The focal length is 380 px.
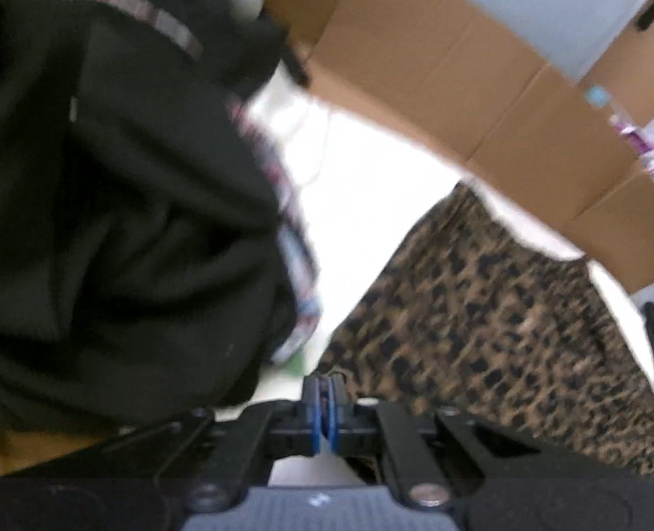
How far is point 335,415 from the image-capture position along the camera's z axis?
101mm

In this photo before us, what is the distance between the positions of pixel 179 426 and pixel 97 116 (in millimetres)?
128

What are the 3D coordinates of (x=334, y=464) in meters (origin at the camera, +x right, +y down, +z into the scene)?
(0.005, 0.116, 0.197)

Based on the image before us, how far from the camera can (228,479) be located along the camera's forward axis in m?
0.058

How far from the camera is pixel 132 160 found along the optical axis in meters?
0.135

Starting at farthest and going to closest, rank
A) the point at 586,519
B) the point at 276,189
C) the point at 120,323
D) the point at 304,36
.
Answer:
the point at 304,36, the point at 276,189, the point at 120,323, the point at 586,519

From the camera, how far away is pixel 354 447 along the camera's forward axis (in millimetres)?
93

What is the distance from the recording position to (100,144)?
12.5 cm

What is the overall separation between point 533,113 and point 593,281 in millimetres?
262

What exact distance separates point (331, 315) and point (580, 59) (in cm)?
57.3

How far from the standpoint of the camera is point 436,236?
1.066 ft

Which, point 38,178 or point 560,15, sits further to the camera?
point 560,15

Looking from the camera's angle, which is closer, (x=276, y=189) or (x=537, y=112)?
(x=276, y=189)

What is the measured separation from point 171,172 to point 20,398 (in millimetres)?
110

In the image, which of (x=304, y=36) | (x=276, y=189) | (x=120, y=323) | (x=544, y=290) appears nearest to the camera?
(x=120, y=323)

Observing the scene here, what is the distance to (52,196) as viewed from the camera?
9.3 centimetres

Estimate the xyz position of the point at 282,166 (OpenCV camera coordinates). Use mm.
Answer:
(-32, -71, 261)

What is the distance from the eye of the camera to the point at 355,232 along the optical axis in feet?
1.017

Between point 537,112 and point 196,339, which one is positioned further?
point 537,112

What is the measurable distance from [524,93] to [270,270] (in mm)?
449

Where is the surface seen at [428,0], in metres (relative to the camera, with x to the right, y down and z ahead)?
(0.135, -0.352, 0.392)

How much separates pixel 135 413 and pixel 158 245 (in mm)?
69

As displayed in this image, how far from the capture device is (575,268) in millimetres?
433
